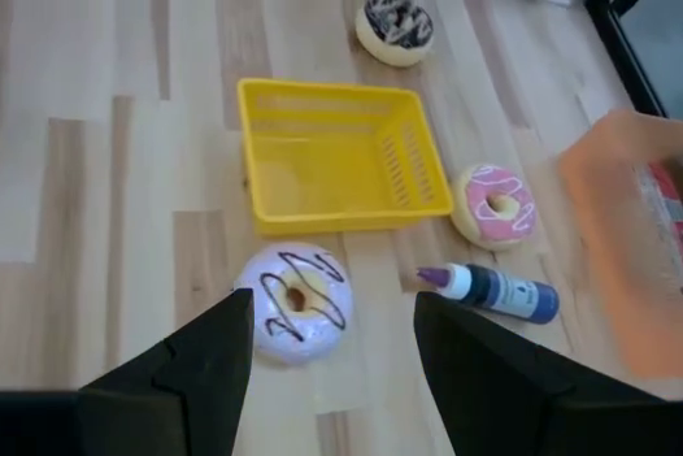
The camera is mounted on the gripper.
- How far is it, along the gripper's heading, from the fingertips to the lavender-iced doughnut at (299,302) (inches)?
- The lavender-iced doughnut at (299,302): 7 in.
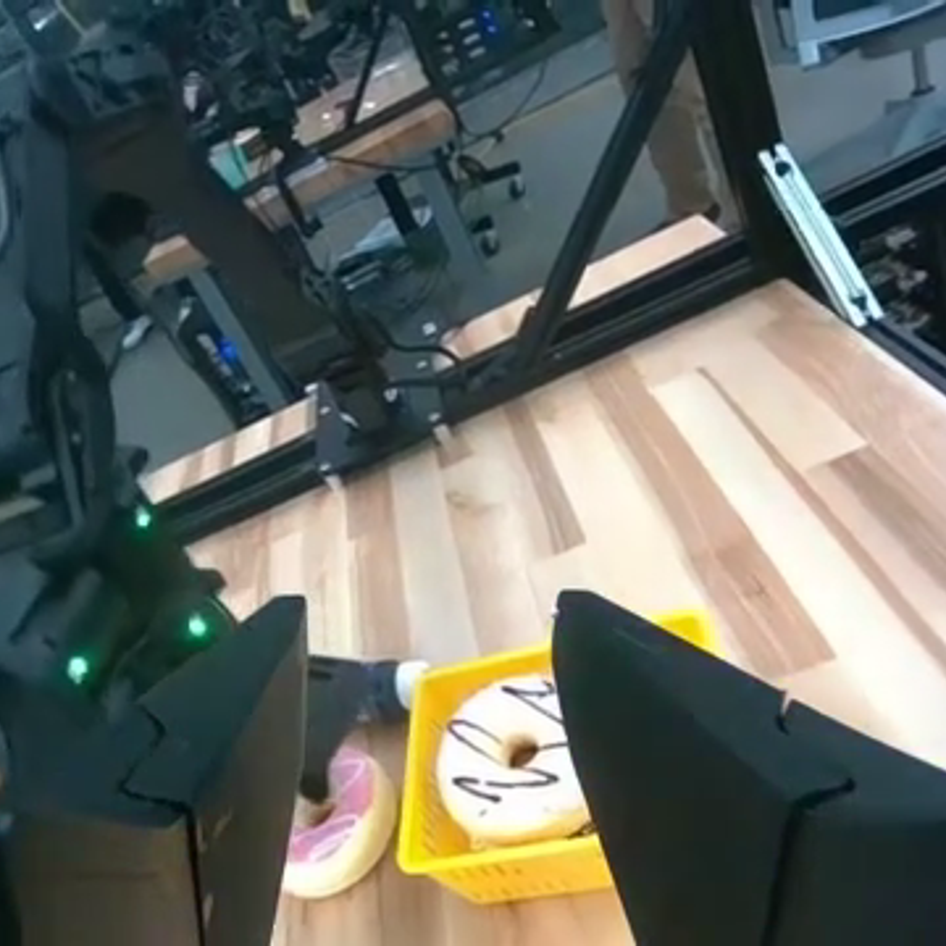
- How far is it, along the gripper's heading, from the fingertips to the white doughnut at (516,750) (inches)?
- The white doughnut at (516,750): 9 in.
